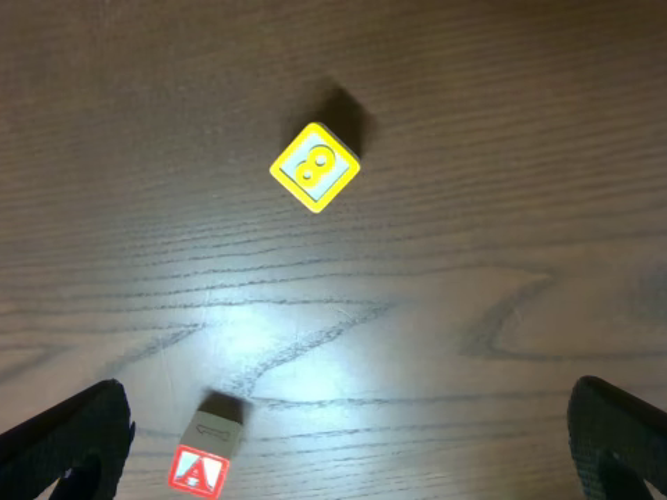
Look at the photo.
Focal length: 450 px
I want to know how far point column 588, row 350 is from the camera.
about 0.248 meters
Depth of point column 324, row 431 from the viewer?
about 0.271 meters
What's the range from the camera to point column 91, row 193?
about 0.238 meters
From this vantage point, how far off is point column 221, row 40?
about 0.214 meters
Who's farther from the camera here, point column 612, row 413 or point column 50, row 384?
point column 50, row 384
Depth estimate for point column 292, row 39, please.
about 0.212 meters
